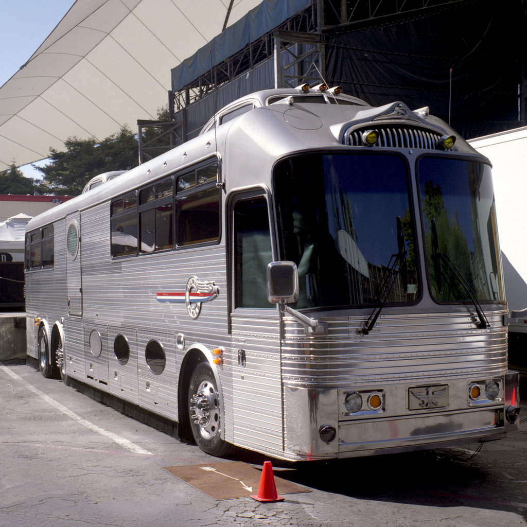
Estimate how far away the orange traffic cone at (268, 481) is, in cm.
536.3
